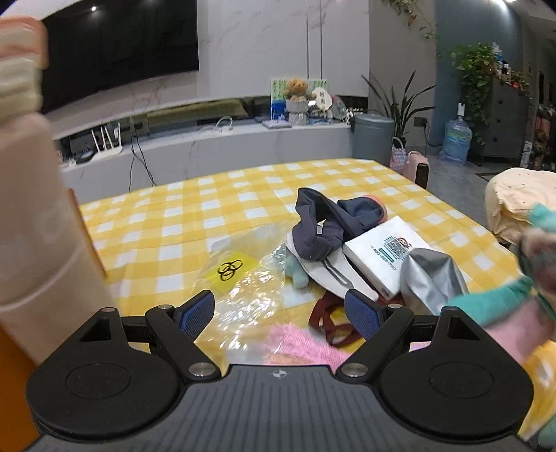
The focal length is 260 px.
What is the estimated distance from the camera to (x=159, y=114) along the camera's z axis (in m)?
1.35

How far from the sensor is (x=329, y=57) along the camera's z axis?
141.5 cm

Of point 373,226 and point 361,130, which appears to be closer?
point 373,226

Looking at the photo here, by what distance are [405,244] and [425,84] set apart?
217.7cm

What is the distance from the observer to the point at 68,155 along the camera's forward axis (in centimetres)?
125.1

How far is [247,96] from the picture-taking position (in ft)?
4.73

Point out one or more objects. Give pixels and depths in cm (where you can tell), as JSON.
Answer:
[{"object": "dark red strap", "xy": [327, 321], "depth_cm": 20.0}, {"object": "white box", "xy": [386, 257], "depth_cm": 23.3}, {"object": "pink lid", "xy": [22, 39]}, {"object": "clear plastic bag", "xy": [243, 278]}, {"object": "navy cloth", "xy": [323, 226], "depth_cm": 25.5}, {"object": "orange box", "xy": [12, 382]}]

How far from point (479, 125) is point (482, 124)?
0.105ft

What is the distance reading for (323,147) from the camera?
1.48m

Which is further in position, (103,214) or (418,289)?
(103,214)

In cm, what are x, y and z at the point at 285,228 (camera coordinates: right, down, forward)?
(0.7, -0.5, 32.1)

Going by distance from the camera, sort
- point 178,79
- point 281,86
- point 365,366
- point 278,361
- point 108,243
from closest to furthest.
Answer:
point 365,366
point 278,361
point 108,243
point 178,79
point 281,86

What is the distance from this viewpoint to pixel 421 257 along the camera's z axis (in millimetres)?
211

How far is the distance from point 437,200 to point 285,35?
1484mm

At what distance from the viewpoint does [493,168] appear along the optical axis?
189.9 cm

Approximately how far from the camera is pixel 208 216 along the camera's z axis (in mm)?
363

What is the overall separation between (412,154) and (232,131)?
3.318ft

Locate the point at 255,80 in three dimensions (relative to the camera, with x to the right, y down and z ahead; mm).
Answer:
(-148, -940, 1396)
